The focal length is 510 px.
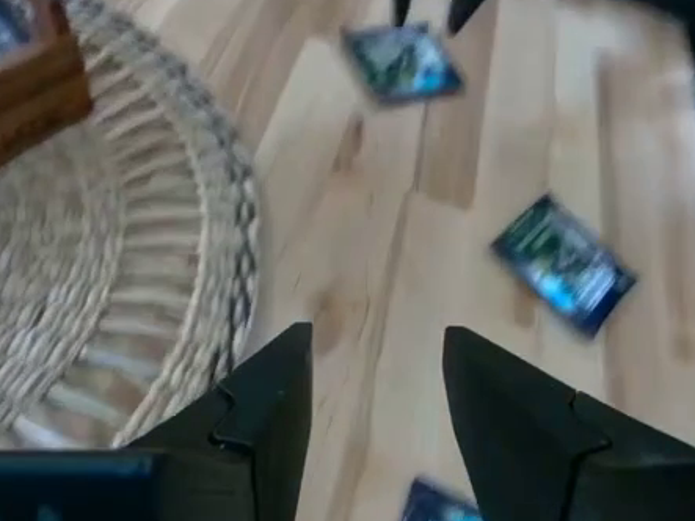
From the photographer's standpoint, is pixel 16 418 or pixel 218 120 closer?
pixel 16 418

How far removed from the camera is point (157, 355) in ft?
0.72

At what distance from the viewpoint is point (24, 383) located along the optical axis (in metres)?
0.20

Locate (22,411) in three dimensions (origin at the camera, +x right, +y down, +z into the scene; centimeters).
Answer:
(-12.7, 5.9, 19.6)

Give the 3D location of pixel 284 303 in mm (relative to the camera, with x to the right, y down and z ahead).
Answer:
(-31, 21, 248)

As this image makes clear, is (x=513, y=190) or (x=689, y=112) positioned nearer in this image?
(x=513, y=190)

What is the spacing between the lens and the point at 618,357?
0.28m

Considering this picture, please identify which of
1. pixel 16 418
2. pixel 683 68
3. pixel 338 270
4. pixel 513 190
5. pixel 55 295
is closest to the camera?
pixel 16 418

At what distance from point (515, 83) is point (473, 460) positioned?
0.34 meters

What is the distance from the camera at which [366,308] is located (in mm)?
258

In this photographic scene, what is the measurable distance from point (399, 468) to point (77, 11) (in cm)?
31.4

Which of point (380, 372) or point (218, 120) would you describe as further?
point (218, 120)

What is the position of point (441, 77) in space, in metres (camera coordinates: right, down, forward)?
(0.066, -0.128, 0.357)

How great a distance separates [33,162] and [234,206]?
10.0 cm

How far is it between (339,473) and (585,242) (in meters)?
0.20

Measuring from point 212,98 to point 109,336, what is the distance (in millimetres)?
153

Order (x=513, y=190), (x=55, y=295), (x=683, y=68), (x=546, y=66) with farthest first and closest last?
(x=683, y=68)
(x=546, y=66)
(x=513, y=190)
(x=55, y=295)

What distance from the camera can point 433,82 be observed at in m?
0.35

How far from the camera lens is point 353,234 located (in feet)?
0.91

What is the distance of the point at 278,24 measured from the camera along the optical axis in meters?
0.34

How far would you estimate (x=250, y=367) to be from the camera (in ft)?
0.27

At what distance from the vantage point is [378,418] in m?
0.23

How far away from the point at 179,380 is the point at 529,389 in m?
0.17
